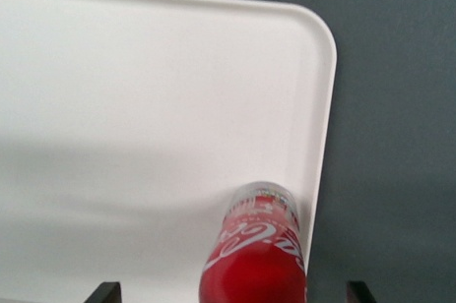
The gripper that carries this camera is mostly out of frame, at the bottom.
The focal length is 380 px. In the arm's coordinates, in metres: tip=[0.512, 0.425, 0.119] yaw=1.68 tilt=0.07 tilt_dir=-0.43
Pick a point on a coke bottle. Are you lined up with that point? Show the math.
Coke bottle: pixel (255, 300)
Going straight down, the gripper lands at: (230, 288)
Gap right in the image ≈ 0.011 m
Gap up in the image ≈ -0.002 m
Image right, in the arm's axes = (cos(yaw), sin(yaw)) = (cos(1.68), sin(1.68)) = (-0.109, 0.994)
Image up, in the arm's axes = (-sin(yaw), cos(yaw)) = (-0.994, -0.109)
Move = gap right · image right + gap up · image up = 0.011 · (-0.109, 0.994) + (-0.002) · (-0.994, -0.109) = (0.001, 0.011) m
Goal = tip + move = (0.512, 0.425) + (0.001, 0.011) = (0.513, 0.436) m
Distance to move = √(0.001² + 0.011²) = 0.011 m
Lined up (within 0.02 m)? 0.011 < 0.02, so yes
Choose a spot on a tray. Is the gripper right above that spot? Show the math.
Tray: pixel (112, 119)
Going straight down, the gripper lands at: (230, 288)
Gap right in the image ≈ -0.099 m
Gap up in the image ≈ 0.059 m
Image right, in the arm's axes = (cos(yaw), sin(yaw)) = (cos(1.68), sin(1.68)) = (-0.109, 0.994)
Image up, in the arm's axes = (-sin(yaw), cos(yaw)) = (-0.994, -0.109)
Move = gap right · image right + gap up · image up = -0.099 · (-0.109, 0.994) + 0.059 · (-0.994, -0.109) = (-0.048, -0.105) m
Goal = tip + move = (0.512, 0.425) + (-0.048, -0.105) = (0.464, 0.320) m
Distance to move = √((-0.048)² + (-0.105)²) = 0.115 m
Lined up (within 0.02 m)? 0.115 ≥ 0.02, so no
